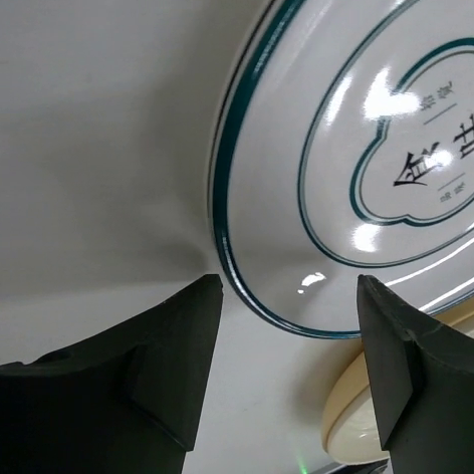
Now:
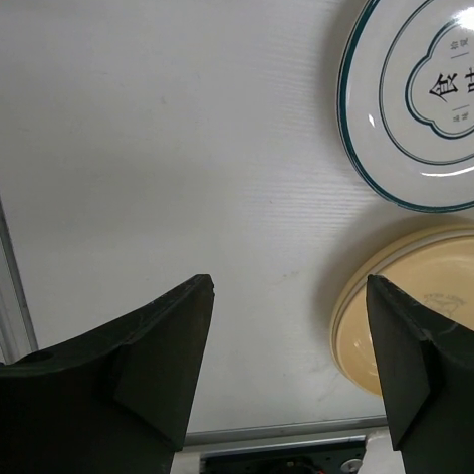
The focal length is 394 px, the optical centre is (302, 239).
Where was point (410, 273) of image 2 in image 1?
hidden
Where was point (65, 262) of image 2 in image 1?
out of view
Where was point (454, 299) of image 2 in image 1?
hidden
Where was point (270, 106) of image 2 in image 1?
[116, 304]
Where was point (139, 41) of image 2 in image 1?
out of view
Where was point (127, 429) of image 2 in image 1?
on the gripper
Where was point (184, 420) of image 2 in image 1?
on the gripper
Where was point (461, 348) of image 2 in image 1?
on the gripper
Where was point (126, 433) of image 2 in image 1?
on the gripper
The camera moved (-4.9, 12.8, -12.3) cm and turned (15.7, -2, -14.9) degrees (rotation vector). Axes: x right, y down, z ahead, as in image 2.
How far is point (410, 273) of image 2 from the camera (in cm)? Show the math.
Same point in image 1: hidden, so can't triangulate
Depth by eye: about 33.9 cm
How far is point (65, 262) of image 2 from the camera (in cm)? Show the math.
Same point in image 1: out of view, so can't triangulate
Depth by eye: about 28.2 cm
